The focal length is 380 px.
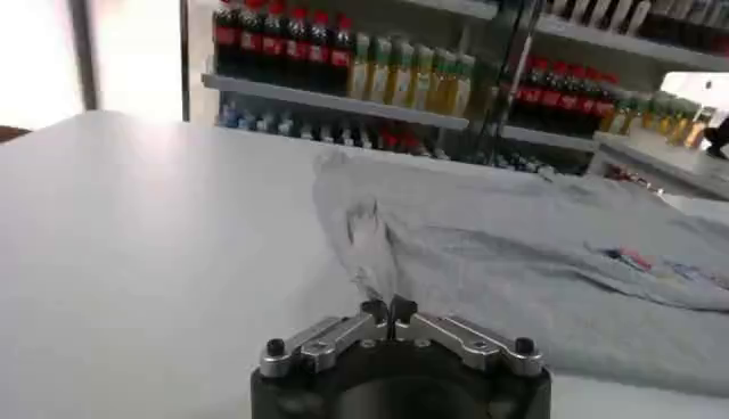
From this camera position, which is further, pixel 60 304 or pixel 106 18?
pixel 106 18

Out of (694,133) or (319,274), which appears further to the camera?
(694,133)

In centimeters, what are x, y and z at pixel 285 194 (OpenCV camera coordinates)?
(-7.7, -1.9, 35.9)

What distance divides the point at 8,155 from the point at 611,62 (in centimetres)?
195.6

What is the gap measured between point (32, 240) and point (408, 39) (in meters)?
1.493

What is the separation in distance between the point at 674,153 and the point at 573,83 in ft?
1.288

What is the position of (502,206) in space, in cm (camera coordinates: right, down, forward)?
(15.7, -0.9, 42.9)

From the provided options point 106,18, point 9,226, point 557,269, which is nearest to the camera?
point 9,226

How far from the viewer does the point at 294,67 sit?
3.967 feet

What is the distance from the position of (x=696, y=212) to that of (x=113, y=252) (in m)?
0.750

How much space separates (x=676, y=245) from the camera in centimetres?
42.9

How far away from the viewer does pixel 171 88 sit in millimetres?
1753

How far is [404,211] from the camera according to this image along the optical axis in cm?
36.2

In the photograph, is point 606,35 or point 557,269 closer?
point 557,269

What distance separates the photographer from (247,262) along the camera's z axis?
0.254m

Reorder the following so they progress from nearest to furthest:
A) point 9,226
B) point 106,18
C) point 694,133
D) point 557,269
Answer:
1. point 9,226
2. point 557,269
3. point 694,133
4. point 106,18

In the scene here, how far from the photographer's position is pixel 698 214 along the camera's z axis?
55.9 cm

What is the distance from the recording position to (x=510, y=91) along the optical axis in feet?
3.792

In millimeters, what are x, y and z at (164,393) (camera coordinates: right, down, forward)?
(-87, 77, 161)

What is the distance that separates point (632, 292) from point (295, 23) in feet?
3.796

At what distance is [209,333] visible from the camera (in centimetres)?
19.4

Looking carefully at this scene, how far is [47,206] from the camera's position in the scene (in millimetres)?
266

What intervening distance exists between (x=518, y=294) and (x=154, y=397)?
220mm
